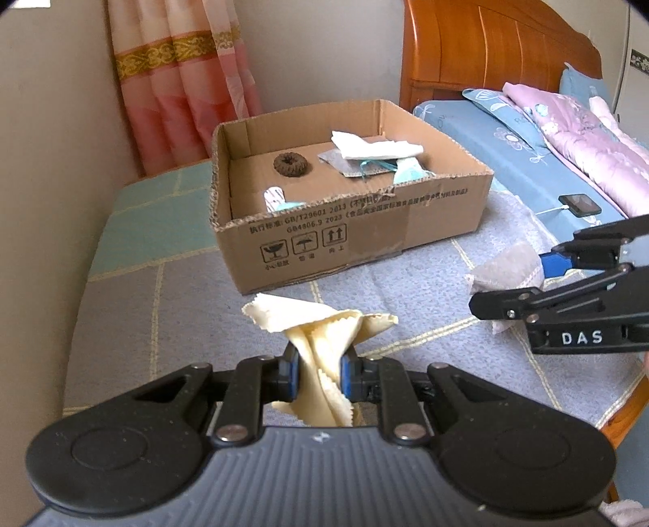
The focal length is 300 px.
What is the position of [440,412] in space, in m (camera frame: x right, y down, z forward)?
(0.035, 0.042, 0.078)

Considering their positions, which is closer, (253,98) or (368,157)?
(368,157)

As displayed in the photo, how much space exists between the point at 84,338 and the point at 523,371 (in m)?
0.400

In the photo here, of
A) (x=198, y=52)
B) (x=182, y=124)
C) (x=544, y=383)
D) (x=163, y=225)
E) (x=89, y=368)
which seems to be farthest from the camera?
(x=182, y=124)

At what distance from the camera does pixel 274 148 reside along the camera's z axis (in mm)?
413

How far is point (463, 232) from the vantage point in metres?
0.289

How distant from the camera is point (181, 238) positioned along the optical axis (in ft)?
1.024

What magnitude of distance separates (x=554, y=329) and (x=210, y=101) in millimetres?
735

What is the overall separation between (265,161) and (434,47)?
0.930 metres

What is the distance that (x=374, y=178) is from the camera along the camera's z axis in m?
0.338

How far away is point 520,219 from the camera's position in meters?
0.309

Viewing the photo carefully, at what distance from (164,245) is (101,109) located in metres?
0.375

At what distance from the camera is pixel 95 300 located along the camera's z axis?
25.7 cm

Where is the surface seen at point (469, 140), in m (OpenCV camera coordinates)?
(0.448, -0.398, 0.769)

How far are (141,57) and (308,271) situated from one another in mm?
634

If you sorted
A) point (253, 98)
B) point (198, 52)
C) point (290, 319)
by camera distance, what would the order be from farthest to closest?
point (253, 98), point (198, 52), point (290, 319)

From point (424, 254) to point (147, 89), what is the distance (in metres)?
0.655

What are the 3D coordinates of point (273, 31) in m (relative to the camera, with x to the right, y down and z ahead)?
(-0.165, -0.831, 0.790)

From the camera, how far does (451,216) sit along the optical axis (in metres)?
0.262

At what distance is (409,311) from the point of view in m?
0.242

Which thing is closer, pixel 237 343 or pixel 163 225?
pixel 237 343

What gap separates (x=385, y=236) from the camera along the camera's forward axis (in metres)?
0.255
